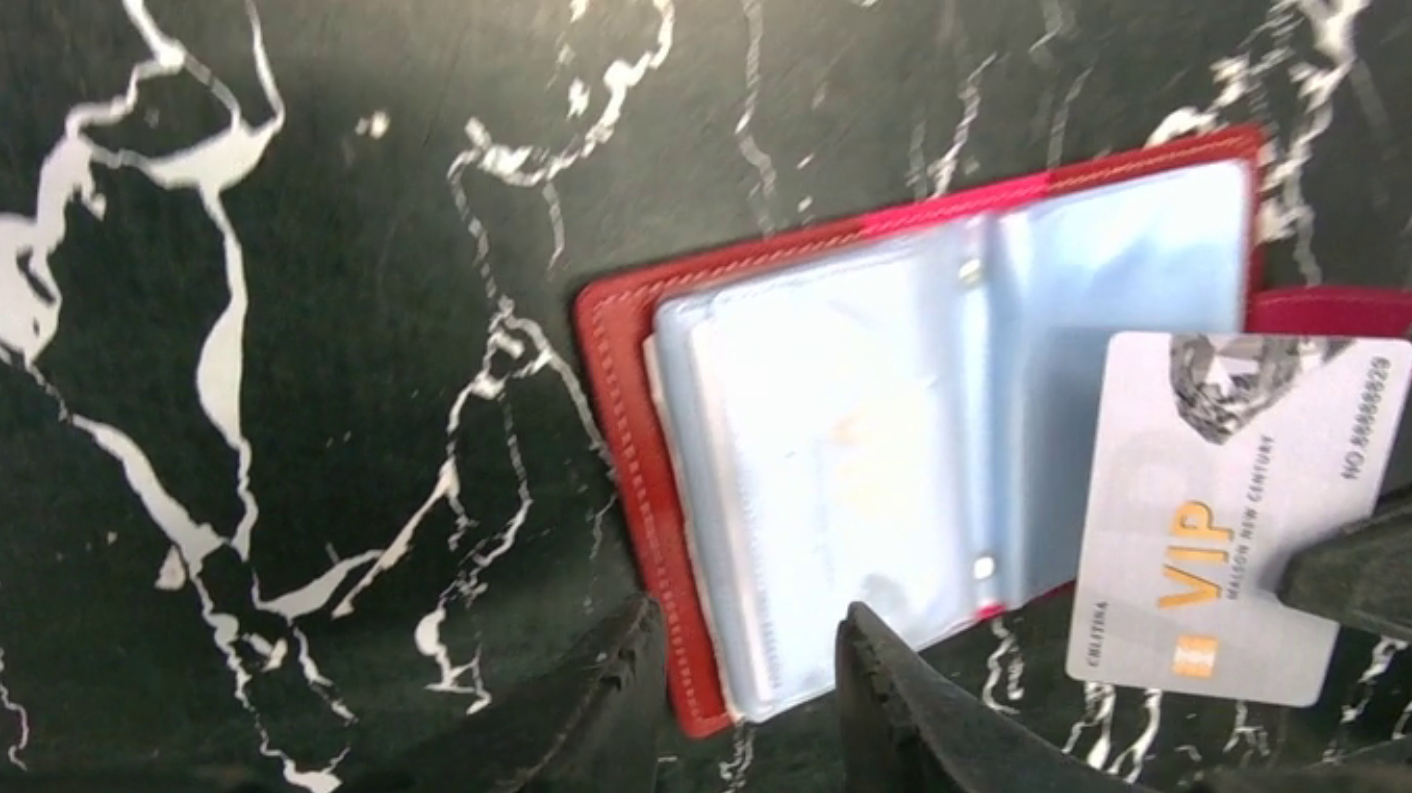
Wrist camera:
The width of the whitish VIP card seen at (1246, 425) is 5.1 centimeters.
